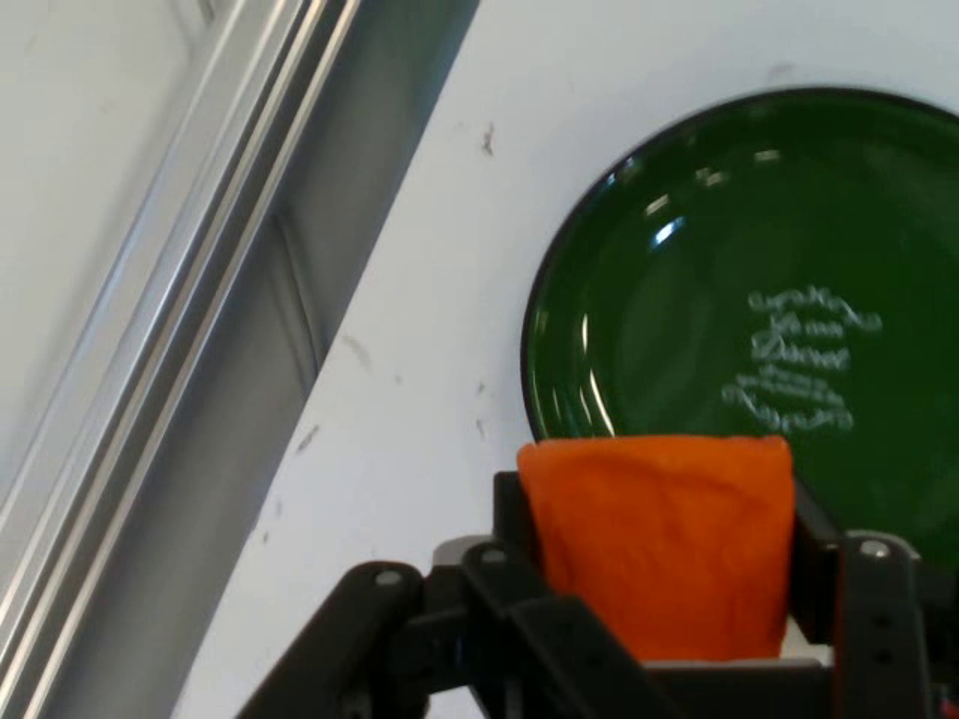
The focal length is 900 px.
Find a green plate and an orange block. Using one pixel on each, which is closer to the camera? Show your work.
Green plate: pixel (754, 277), depth: about 40.9 cm
Orange block: pixel (667, 531), depth: about 15.9 cm
Compare the depths: 15.9 < 40.9
Answer: orange block
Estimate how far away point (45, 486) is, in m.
0.558
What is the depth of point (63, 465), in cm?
55.6
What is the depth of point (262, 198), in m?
0.593
